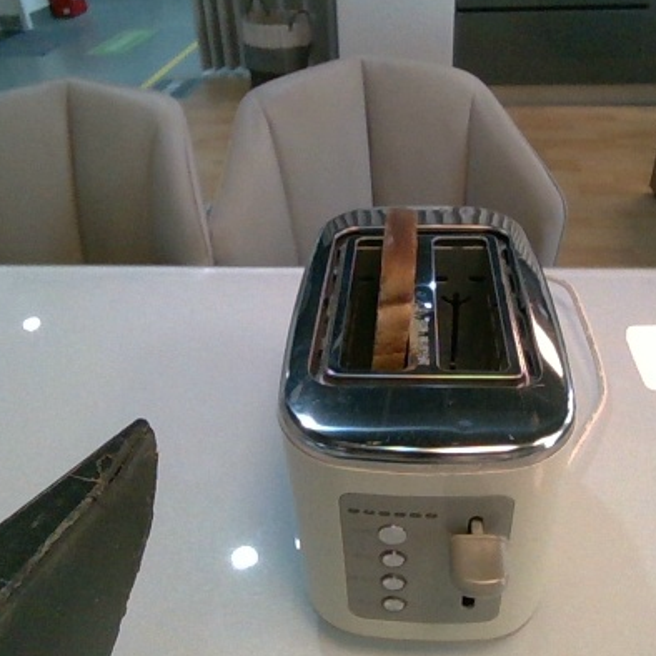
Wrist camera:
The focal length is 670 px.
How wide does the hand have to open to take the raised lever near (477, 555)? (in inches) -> approx. 1.0 in
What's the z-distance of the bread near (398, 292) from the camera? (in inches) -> approx. 14.4 in
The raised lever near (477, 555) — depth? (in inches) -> approx. 12.9 in
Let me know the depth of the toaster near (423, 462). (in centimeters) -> approx. 30.4 cm
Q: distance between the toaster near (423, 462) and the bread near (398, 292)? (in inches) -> approx. 3.9 in
